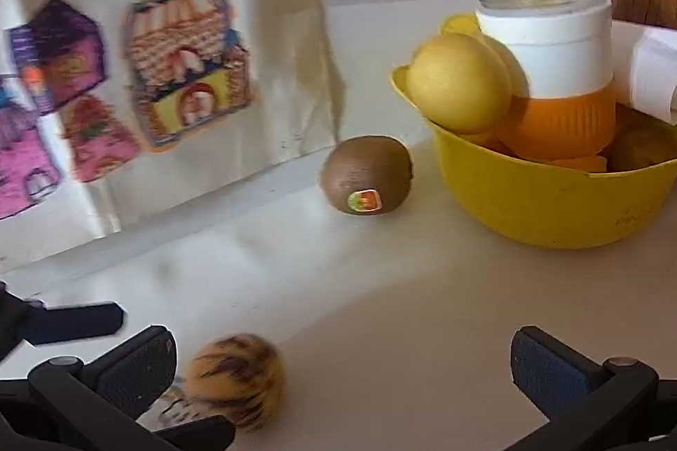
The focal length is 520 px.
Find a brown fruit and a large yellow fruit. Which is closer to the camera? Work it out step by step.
Brown fruit: at (365, 176), depth ≈ 35.2 cm
Large yellow fruit: at (459, 83), depth ≈ 26.1 cm
Comparison: 26.1 < 35.2
Answer: large yellow fruit
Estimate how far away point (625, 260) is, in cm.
30.7
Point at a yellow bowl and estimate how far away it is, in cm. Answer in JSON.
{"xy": [539, 205], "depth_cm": 28.0}
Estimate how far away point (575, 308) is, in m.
0.288
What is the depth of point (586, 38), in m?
0.254
